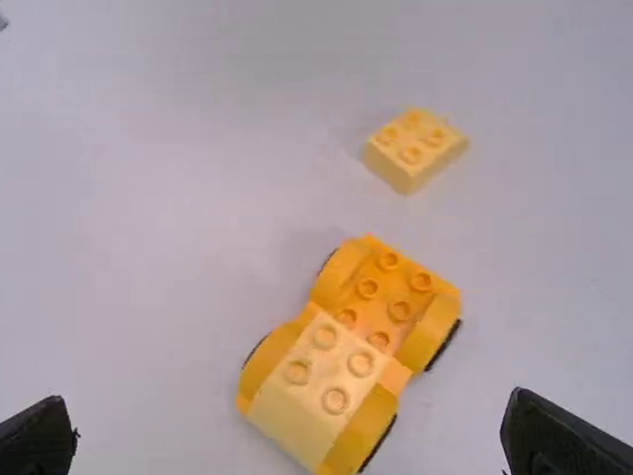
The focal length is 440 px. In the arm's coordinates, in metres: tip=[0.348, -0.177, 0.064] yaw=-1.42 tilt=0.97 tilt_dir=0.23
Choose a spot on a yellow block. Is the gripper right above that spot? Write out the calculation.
Yellow block: at (415, 152)
Going straight down, the gripper lands at: (306, 448)
Offset right in the image: about 0.057 m
Offset up in the image: about 0.137 m
Image right, in the arm's axes = (cos(yaw), sin(yaw)) = (cos(-1.42), sin(-1.42)) = (0.150, -0.989)
Image up, in the arm's axes = (-sin(yaw), cos(yaw)) = (0.989, 0.150)
Move = offset right * image right + offset up * image up = 0.057 * (0.150, -0.989) + 0.137 * (0.989, 0.150) = (0.144, -0.036) m
Target = tip + move = (0.348, -0.177) + (0.144, -0.036) = (0.492, -0.213) m
Distance to move = sqrt(0.144^2 + (-0.036)^2) = 0.148 m
Lined up (within 0.02 m)? 0.148 >= 0.02, so no
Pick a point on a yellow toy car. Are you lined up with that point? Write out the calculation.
Yellow toy car: at (324, 364)
Going straight down, the gripper lands at: (306, 448)
Offset right in the image: about 0.007 m
Offset up in the image: about 0.028 m
Image right, in the arm's axes = (cos(yaw), sin(yaw)) = (cos(-1.42), sin(-1.42)) = (0.150, -0.989)
Image up, in the arm's axes = (-sin(yaw), cos(yaw)) = (0.989, 0.150)
Move = offset right * image right + offset up * image up = 0.007 * (0.150, -0.989) + 0.028 * (0.989, 0.150) = (0.029, -0.003) m
Target = tip + move = (0.348, -0.177) + (0.029, -0.003) = (0.377, -0.180) m
Distance to move = sqrt(0.029^2 + (-0.003)^2) = 0.029 m
Lined up (within 0.02 m)? 0.029 >= 0.02, so no
